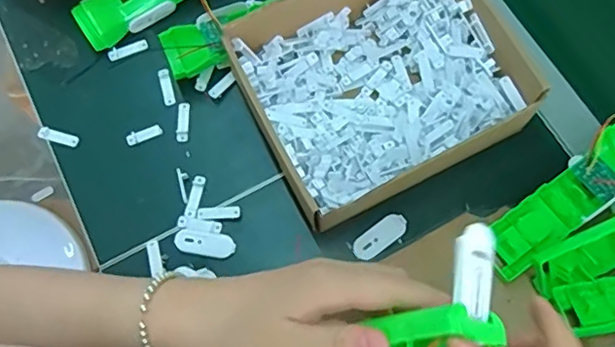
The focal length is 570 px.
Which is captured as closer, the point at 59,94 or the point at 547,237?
the point at 547,237

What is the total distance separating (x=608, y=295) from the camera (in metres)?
0.425

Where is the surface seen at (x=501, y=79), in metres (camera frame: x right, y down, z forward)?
(0.161, -0.078, 0.473)

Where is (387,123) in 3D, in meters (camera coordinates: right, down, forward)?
(0.069, -0.043, 0.492)

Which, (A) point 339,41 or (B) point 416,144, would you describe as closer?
(B) point 416,144

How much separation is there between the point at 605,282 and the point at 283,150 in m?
0.267

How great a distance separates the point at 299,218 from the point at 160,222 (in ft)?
0.386

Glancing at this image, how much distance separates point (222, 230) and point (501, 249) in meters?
0.227

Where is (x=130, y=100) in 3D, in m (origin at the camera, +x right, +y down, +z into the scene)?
(-0.161, -0.066, 0.519)

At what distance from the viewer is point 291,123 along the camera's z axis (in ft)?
1.565

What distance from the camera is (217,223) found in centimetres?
48.2

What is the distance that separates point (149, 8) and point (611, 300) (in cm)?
46.3

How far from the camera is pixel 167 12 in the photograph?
54.3 centimetres

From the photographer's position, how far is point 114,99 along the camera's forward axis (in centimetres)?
52.1

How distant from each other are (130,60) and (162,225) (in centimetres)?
16.5

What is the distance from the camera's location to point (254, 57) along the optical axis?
19.16 inches

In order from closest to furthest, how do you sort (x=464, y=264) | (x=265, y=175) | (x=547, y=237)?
(x=464, y=264), (x=547, y=237), (x=265, y=175)

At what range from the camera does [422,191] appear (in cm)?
48.5

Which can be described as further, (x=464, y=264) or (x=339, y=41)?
(x=339, y=41)

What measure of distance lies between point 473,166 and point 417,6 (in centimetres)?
15.1

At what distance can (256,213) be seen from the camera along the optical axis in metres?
0.484

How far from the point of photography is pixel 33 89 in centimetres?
52.9

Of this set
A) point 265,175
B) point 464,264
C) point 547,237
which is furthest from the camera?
point 265,175
